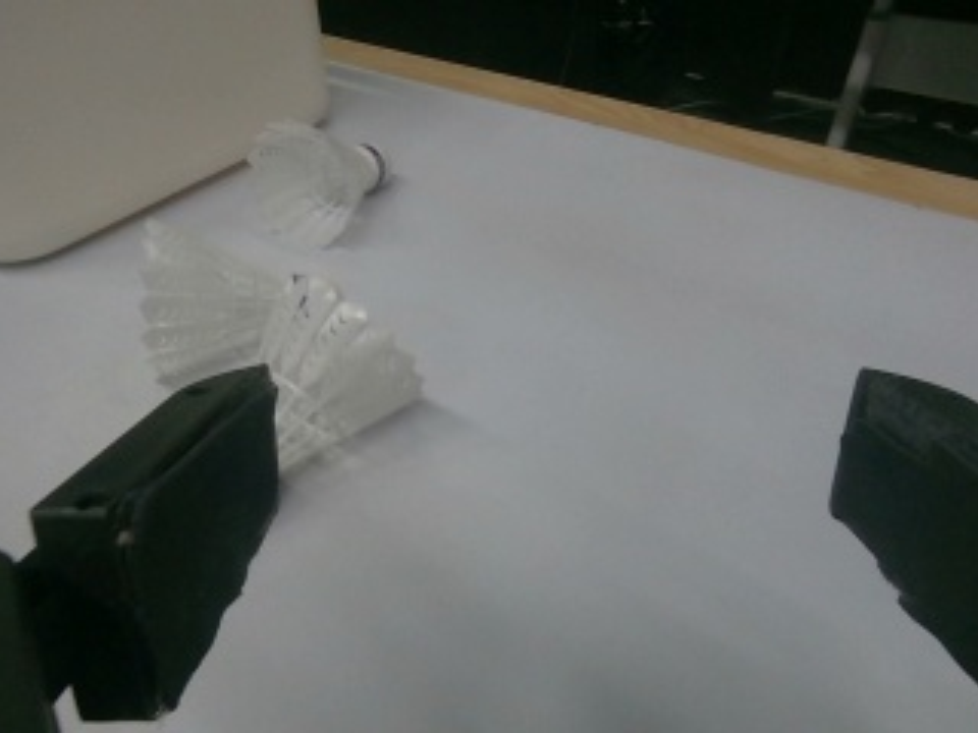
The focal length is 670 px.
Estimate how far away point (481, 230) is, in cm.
35.8
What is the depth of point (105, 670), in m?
0.064
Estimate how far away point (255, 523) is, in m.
0.085
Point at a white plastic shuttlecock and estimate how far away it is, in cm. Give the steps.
Location: (233, 316)
Endpoints: (148, 260), (370, 423)
Span in the image = sqrt((370 - 148)**2 + (423 - 260)**2) = 275 px
True span ~ 10.3 cm
Depth = focal length * true span / span in the image = 670 * 10.3 / 275 = 25.1 cm
